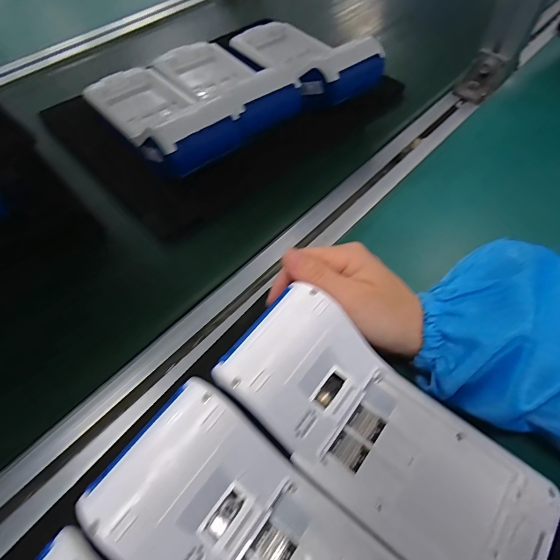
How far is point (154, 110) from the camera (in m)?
0.345
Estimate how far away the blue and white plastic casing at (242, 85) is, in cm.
40.0
